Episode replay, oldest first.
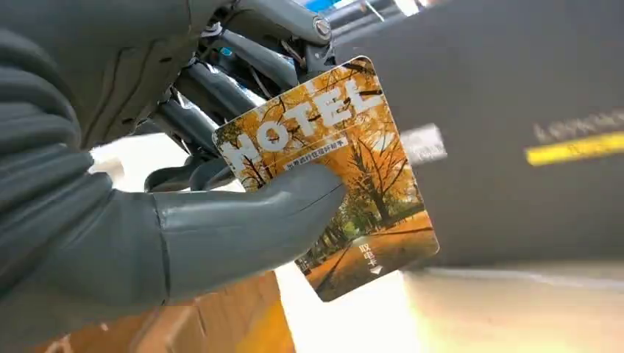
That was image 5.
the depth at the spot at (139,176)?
0.509 metres

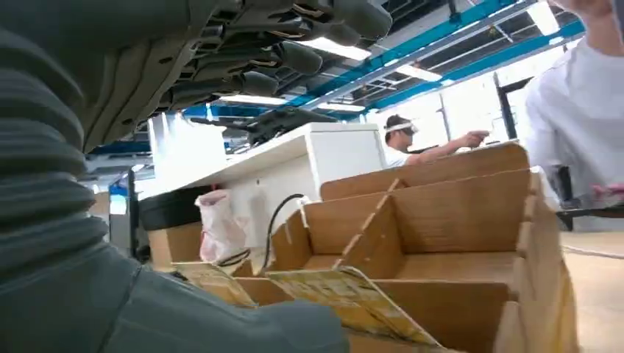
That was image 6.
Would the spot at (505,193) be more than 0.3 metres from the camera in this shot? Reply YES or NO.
NO

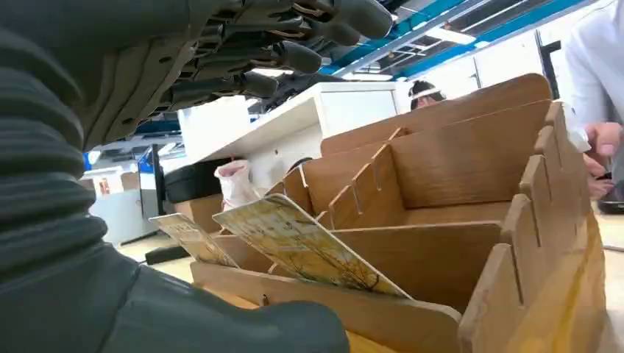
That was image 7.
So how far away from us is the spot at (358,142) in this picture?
0.258 metres

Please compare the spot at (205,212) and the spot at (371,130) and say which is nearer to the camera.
the spot at (371,130)

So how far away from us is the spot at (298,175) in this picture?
0.268 metres

